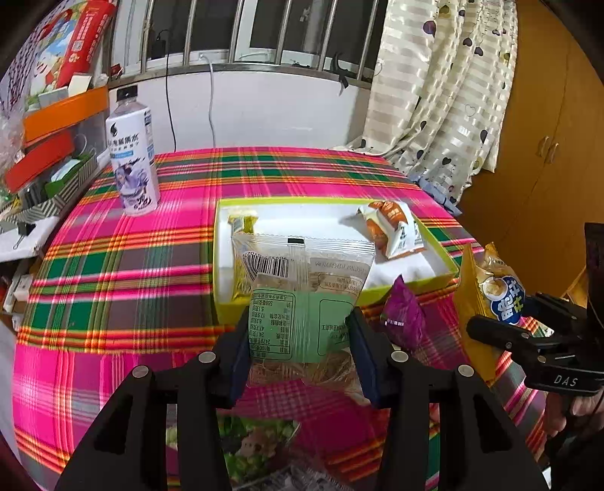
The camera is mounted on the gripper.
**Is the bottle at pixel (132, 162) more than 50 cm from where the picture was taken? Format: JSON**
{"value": false}

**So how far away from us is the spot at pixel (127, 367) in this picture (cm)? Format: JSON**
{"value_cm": 13.8}

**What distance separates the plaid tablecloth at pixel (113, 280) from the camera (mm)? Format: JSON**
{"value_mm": 195}

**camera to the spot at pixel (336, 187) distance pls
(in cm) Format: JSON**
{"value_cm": 41.7}

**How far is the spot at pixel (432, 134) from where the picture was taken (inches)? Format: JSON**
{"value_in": 27.7}

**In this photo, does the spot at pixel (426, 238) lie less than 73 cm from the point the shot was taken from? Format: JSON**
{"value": true}

